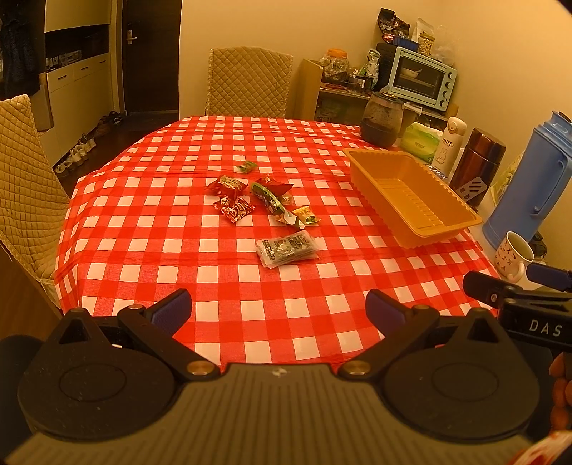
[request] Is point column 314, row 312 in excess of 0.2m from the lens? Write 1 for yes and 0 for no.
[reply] 1
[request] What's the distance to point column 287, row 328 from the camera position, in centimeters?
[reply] From the viewpoint of this photo, point column 287, row 328 is 30cm away.
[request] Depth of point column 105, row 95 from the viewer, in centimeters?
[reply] Along the camera's viewing axis, point column 105, row 95 is 230cm out.
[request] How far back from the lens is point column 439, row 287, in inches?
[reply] The camera is separated from point column 439, row 287 by 14in.
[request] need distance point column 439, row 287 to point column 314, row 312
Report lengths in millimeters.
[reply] From point column 439, row 287 to point column 314, row 312 it is 221mm.
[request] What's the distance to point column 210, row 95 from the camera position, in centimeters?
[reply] The camera sees point column 210, row 95 at a depth of 122cm.
